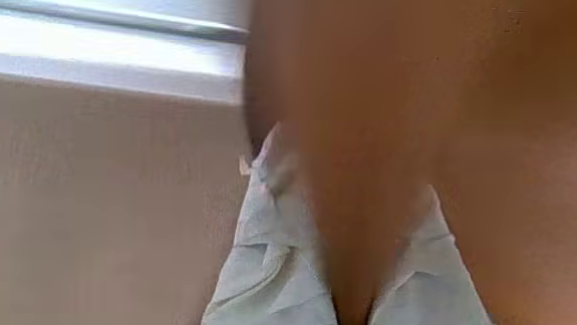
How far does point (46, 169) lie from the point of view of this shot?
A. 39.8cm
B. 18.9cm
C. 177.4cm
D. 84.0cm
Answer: A. 39.8cm
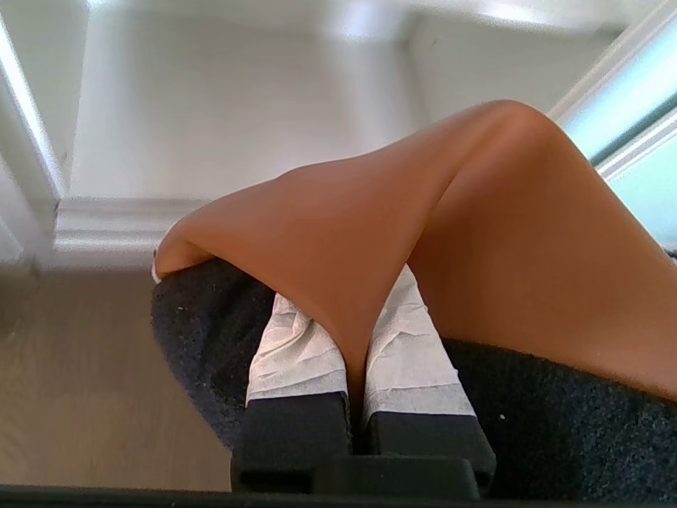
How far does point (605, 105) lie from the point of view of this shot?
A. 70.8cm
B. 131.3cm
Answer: A. 70.8cm
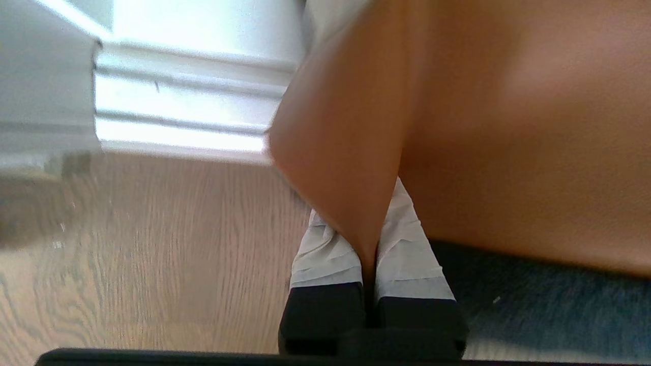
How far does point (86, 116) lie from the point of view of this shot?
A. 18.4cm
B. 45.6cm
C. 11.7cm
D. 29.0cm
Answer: D. 29.0cm
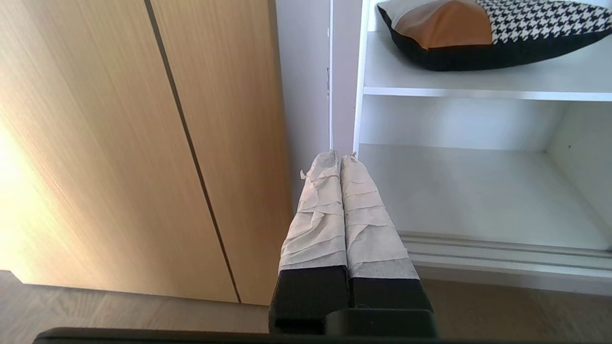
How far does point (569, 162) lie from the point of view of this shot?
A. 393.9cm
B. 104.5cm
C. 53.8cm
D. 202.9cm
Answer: B. 104.5cm
